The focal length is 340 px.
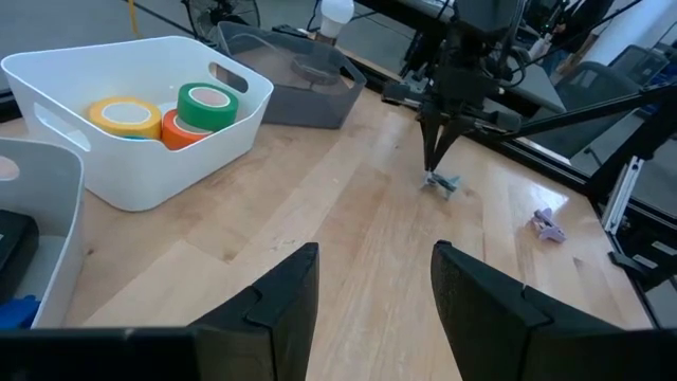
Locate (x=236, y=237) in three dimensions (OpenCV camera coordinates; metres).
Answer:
(-0.093, 0.039, 0.304)

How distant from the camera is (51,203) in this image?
22.8 cm

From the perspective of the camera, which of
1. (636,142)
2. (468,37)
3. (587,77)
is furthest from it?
(587,77)

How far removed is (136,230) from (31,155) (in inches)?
3.52

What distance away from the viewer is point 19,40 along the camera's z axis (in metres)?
1.897

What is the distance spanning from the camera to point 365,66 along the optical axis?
75.7cm

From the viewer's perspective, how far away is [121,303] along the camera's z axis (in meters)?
0.229

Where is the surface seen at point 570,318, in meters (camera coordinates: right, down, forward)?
(0.041, 0.022, 0.061)

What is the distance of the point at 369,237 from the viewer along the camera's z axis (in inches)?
14.36

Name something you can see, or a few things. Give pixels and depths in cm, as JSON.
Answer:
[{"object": "tape rolls", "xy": [181, 110], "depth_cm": 34.2}]

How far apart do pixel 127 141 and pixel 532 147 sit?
73.0 centimetres

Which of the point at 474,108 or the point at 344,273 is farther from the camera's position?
the point at 474,108

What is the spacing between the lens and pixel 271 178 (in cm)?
38.3

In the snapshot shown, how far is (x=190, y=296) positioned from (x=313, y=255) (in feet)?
0.637

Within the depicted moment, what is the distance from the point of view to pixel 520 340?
61mm

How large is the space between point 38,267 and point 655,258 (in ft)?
3.103

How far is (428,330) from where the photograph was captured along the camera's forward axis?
0.299 metres

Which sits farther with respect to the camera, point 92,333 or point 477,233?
point 477,233
